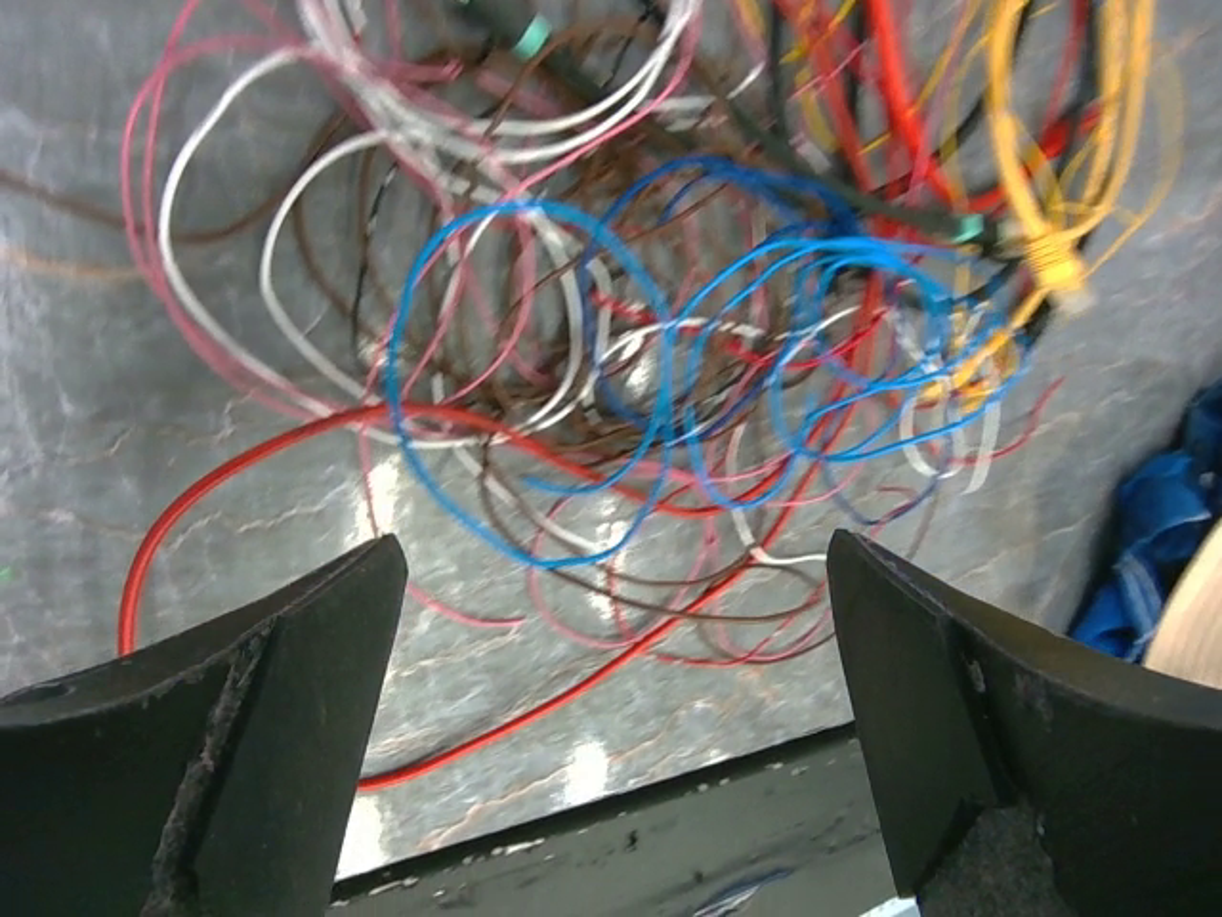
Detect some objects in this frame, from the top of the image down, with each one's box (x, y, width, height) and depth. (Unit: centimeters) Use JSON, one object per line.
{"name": "red cable", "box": [865, 0, 90, 204], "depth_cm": 25.5}
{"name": "yellow wire bundle", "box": [953, 0, 229, 390], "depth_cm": 36.3}
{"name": "brown wire", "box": [0, 115, 344, 130], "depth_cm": 16.5}
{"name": "white wire", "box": [726, 306, 133, 259], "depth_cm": 29.0}
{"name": "white wire", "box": [886, 309, 80, 171], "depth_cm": 31.1}
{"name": "white wire", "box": [962, 361, 40, 134], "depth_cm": 38.0}
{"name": "blue cloth", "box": [1071, 382, 151, 281], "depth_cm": 45.0}
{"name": "pink wire", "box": [527, 497, 191, 154], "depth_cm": 28.8}

